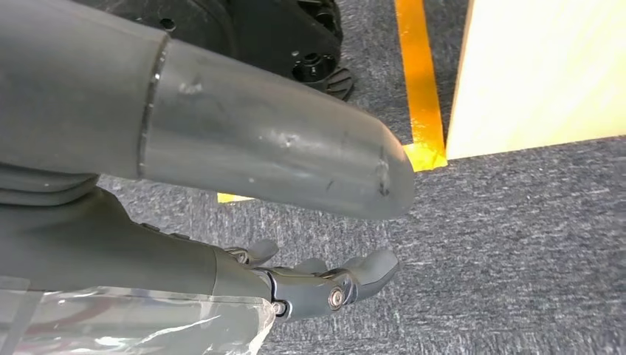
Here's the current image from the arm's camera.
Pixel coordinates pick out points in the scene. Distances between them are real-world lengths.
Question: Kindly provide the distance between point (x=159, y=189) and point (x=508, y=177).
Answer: About 36.4 in, straight-line.

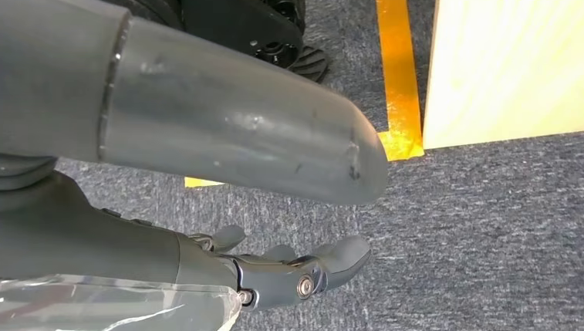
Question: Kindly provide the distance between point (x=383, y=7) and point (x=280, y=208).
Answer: About 22.0 in, straight-line.

